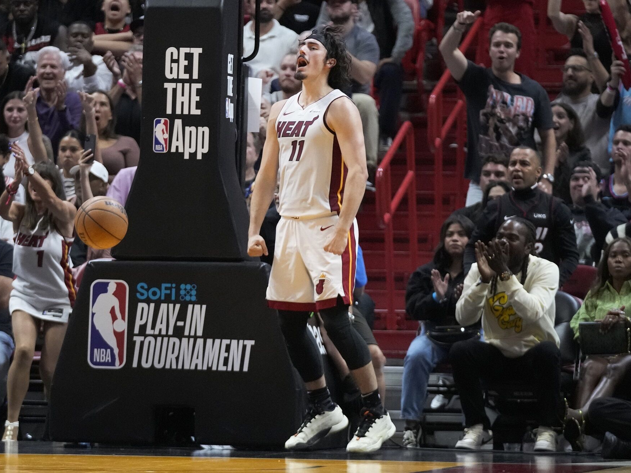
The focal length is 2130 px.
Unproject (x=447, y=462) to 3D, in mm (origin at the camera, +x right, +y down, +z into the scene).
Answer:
(684, 1169, 11020)

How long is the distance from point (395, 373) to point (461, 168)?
5.83m

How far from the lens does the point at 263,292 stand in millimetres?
12275

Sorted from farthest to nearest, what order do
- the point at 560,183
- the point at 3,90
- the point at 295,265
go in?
1. the point at 3,90
2. the point at 560,183
3. the point at 295,265

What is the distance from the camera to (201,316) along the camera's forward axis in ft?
40.8

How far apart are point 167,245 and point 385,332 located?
5811 mm

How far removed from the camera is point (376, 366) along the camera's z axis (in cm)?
1510

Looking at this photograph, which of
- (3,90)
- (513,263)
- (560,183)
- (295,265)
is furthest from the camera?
(3,90)

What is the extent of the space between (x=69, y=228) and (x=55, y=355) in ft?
3.24

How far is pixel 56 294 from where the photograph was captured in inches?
620

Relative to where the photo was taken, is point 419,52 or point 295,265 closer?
point 295,265

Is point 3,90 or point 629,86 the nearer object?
point 629,86

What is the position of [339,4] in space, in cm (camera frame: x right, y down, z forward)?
(23, -225, 2070)

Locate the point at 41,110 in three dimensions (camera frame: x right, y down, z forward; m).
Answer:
(-2.72, -1.25, 21.14)

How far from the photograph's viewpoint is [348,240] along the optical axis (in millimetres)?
11320

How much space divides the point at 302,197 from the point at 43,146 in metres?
8.29

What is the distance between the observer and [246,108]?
13.4 meters

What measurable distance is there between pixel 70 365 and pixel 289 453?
1626 millimetres

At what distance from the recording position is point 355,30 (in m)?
20.9

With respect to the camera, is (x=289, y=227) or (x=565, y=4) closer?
(x=289, y=227)

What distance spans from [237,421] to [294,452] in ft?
1.56

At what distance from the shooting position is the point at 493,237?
15641 millimetres

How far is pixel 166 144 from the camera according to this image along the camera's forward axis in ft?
41.6
